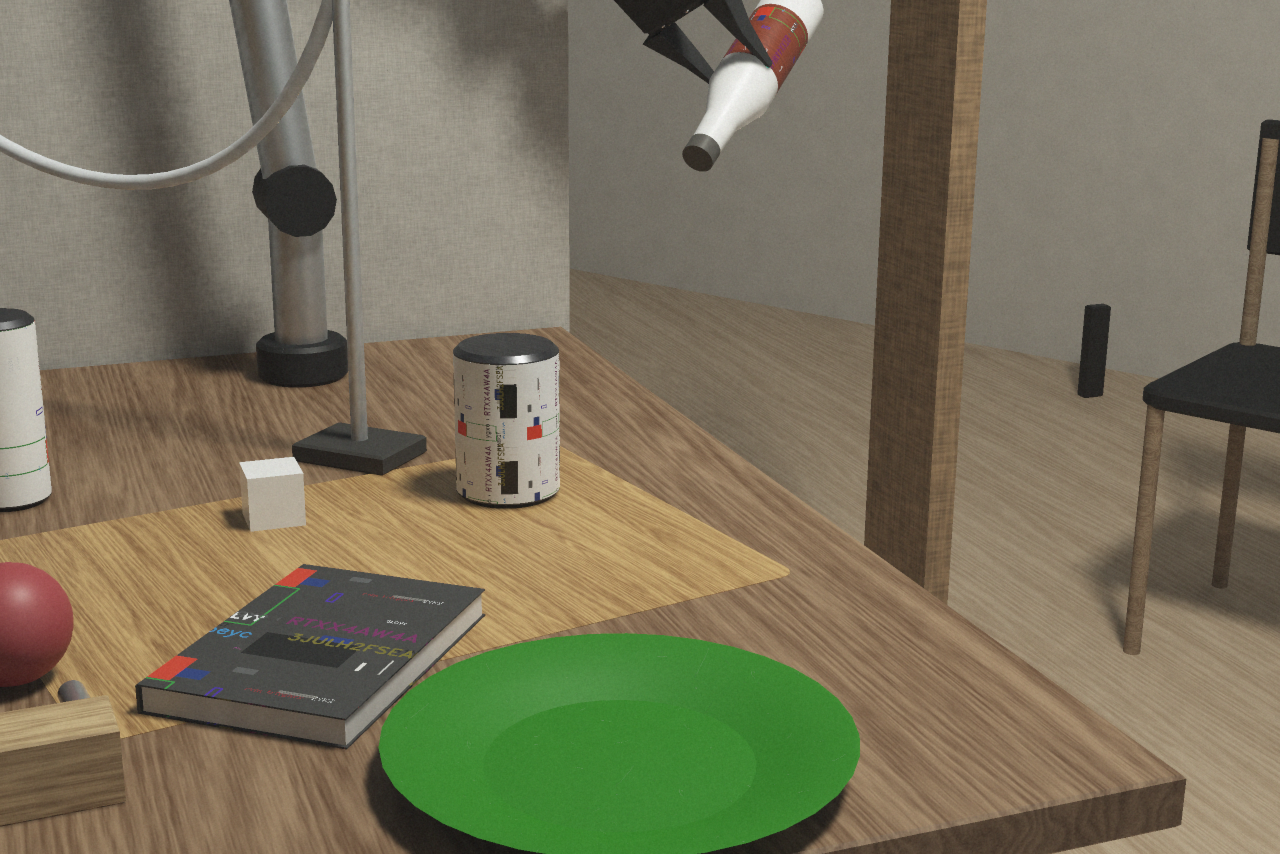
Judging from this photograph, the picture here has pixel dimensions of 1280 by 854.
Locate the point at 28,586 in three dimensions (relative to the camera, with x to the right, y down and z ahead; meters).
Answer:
(-0.323, 0.084, 0.912)

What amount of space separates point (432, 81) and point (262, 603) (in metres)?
0.739

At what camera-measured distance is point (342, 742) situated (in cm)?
87.0

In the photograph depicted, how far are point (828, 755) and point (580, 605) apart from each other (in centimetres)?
25.2

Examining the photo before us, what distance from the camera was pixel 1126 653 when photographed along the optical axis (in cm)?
289.2

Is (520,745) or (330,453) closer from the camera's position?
(520,745)

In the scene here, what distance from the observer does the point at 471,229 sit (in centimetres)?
165.9

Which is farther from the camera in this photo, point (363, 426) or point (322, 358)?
point (322, 358)

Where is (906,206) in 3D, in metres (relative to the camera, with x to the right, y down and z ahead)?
(0.378, -0.313, 2.450)

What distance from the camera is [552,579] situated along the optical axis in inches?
42.66

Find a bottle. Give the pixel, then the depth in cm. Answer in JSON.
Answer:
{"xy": [750, 77], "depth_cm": 157.0}

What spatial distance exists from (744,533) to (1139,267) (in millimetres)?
3590

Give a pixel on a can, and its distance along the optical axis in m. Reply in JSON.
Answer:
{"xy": [507, 419], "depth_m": 1.183}

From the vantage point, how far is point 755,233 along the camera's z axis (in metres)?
5.268

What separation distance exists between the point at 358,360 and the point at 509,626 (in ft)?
1.128

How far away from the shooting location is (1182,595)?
313.4 cm

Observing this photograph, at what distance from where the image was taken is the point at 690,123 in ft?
17.494

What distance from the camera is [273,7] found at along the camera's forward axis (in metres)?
1.411

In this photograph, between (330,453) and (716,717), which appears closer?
(716,717)
